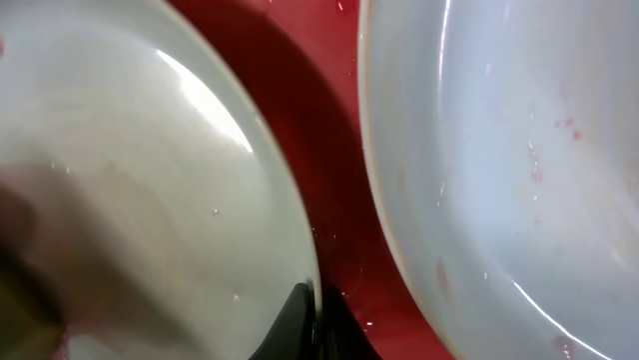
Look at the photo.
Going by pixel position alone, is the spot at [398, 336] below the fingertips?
yes
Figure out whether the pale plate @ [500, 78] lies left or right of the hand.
right
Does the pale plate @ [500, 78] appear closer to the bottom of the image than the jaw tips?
no
